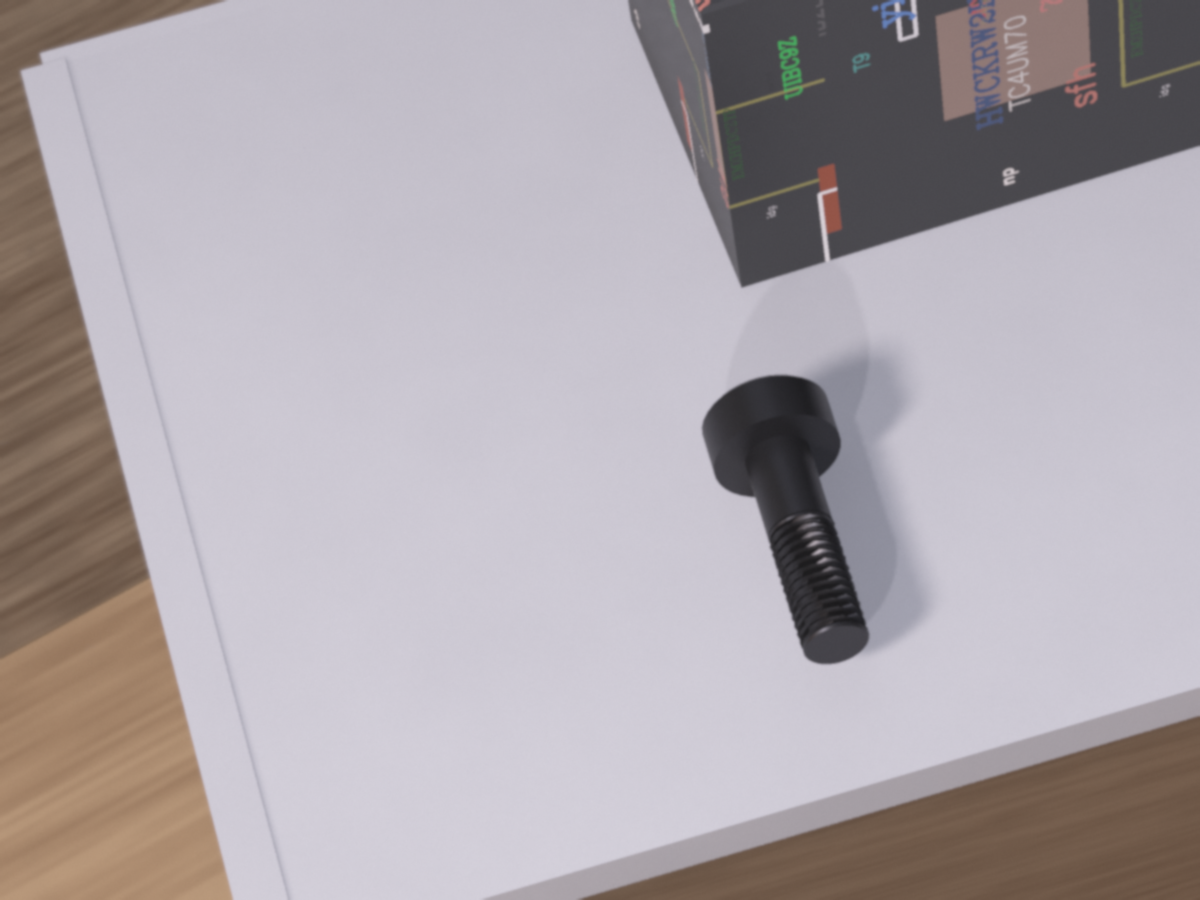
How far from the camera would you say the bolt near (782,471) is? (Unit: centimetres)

76.6 cm

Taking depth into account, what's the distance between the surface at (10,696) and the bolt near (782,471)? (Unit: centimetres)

46.0 cm

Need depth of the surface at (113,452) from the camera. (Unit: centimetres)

235.1 cm

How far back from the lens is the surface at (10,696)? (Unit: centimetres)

118.2 cm

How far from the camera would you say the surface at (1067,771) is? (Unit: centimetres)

82.7 cm

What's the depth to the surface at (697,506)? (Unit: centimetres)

78.5 cm

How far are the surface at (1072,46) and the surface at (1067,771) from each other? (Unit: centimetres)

13.7 cm

